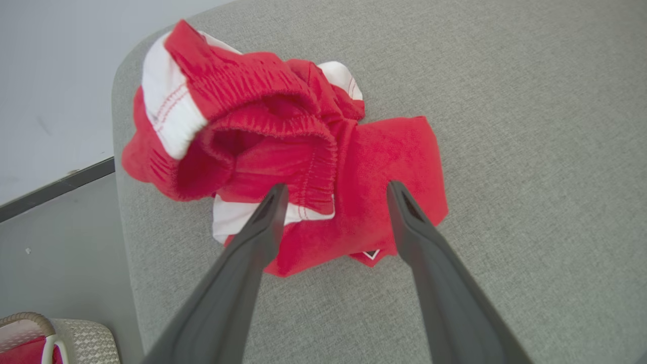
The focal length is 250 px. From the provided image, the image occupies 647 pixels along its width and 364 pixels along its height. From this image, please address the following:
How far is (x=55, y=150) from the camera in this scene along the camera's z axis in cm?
54.0

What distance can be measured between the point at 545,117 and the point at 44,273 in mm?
811

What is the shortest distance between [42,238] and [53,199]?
0.271 feet

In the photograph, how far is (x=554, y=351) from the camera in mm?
145

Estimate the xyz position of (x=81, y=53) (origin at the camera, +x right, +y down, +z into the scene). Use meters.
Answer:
(-0.399, -0.207, 0.393)

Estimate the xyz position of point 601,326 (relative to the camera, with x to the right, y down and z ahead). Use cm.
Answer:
(16.7, 8.9, 14.2)

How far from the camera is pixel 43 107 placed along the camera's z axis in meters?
0.44

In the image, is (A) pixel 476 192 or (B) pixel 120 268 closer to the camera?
(A) pixel 476 192

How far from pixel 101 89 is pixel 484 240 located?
2.110 feet

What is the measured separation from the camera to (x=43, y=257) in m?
0.48

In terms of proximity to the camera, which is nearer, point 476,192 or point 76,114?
point 476,192

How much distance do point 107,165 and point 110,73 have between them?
0.21 metres

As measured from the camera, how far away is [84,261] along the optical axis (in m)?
0.47

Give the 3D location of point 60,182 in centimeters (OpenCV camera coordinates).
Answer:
(-58.4, 0.5, 53.2)

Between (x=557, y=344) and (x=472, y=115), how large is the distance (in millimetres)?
162

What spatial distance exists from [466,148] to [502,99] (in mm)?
60

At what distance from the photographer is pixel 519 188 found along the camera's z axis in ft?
0.58

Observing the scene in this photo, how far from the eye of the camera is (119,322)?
437 mm

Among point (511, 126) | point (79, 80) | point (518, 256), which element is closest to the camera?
point (518, 256)

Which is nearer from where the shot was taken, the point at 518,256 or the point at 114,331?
the point at 518,256

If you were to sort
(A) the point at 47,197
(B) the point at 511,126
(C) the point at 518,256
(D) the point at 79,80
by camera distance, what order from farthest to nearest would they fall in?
(A) the point at 47,197, (D) the point at 79,80, (B) the point at 511,126, (C) the point at 518,256

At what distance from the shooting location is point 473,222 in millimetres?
171

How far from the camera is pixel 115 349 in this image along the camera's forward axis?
41.7 cm
